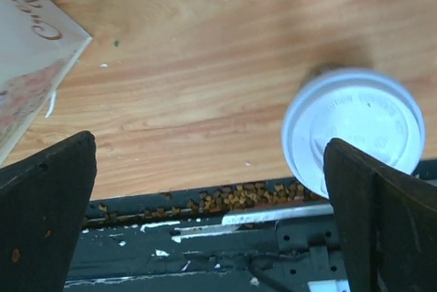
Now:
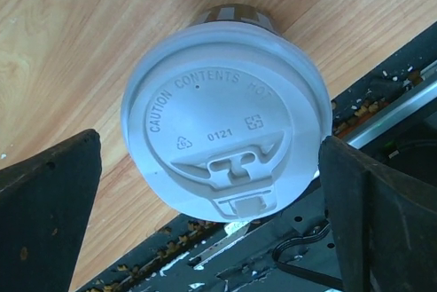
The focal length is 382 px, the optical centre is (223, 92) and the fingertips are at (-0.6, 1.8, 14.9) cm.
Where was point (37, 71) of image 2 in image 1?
[190, 26]
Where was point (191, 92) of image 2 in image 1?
[364, 106]
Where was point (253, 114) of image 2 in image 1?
[384, 138]
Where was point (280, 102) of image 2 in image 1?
[405, 141]
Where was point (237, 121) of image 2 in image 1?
[372, 136]
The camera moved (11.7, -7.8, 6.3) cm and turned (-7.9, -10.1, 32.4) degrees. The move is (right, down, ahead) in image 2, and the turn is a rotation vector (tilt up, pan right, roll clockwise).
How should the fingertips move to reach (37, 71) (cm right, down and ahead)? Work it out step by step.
In image 1: (190, 26)
Lens distortion: small
With the camera's turn undone = (190, 26) rotated by (7.9, 10.1, -32.4) degrees = (208, -16)
Shift in x = 208 - 37 = 171 px
Pixels from centre = 208 - 223 = -15 px
Depth = (focal length * move right - pixels from centre * move ahead) / shift = (382 * 11.7 - (-15) * 6.3) / 171 = (4469.4 - (-94.5)) / 171 = 4563.9 / 171 = 26.7 cm
Right of the camera = (x - centre x) * depth / focal length = (37 - 223) * 26.7 / 382 = -13.0 cm
Down from the camera = (y - centre y) * depth / focal length = (71 - 92) * 26.7 / 382 = -1.5 cm
From the fingertips = (right, down, depth) - fingertips = (-13.0, -1.5, 26.7) - (-0.6, 1.8, 14.9) = (-12.4, -3.3, 11.8) cm
Between the fingers? no
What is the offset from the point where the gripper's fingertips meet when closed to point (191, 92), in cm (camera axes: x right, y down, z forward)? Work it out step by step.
In image 1: (364, 106)
Lens distortion: small
With the camera's turn undone = (364, 106) rotated by (7.9, 10.1, -32.4) degrees = (415, -51)
Shift in x = 415 - 191 = 224 px
Pixels from centre = 415 - 223 = 192 px
Depth = (focal length * move right - pixels from centre * move ahead) / shift = (382 * 11.7 - 192 * 6.3) / 224 = (4469.4 - 1209.6) / 224 = 3259.8 / 224 = 14.6 cm
Right of the camera = (x - centre x) * depth / focal length = (191 - 223) * 14.6 / 382 = -1.2 cm
Down from the camera = (y - centre y) * depth / focal length = (92 - 92) * 14.6 / 382 = 0.0 cm
From the fingertips = (right, down, depth) - fingertips = (-1.2, 0.0, 14.6) - (-0.6, 1.8, 14.9) = (-0.6, -1.8, -0.3) cm
Between the fingers? maybe
